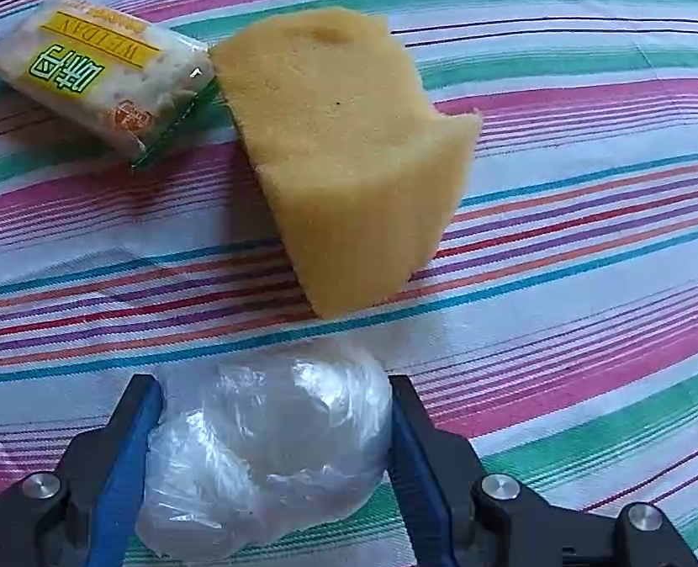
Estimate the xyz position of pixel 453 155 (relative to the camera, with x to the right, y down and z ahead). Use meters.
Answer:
(0.025, -0.029, 0.117)

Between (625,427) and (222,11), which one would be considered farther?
(222,11)

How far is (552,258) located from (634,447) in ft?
0.217

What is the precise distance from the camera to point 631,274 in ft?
0.515

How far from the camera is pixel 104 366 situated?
140 mm

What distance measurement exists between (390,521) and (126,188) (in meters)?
0.133

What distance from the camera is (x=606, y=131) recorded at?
0.579 feet

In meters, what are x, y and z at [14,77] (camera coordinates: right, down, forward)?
(-0.125, -0.078, 0.154)

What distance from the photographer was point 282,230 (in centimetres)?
11.4

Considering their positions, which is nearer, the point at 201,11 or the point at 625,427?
the point at 625,427

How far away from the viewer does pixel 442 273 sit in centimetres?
15.5

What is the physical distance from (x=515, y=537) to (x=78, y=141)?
0.180 m

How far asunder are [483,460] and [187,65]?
15.5 cm

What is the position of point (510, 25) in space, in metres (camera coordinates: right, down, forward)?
(0.072, -0.105, 0.191)

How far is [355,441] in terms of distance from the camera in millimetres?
107

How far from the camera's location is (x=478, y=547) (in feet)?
0.237

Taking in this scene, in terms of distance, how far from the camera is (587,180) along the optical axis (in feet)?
0.551

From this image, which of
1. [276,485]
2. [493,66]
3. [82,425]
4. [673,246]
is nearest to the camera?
[276,485]

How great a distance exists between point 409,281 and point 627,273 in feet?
0.253

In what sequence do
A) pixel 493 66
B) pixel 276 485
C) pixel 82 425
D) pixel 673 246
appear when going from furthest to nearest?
pixel 493 66 → pixel 673 246 → pixel 82 425 → pixel 276 485

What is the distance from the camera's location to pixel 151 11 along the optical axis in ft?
0.611

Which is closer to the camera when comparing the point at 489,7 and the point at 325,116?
the point at 325,116

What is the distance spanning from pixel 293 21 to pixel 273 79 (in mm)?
26
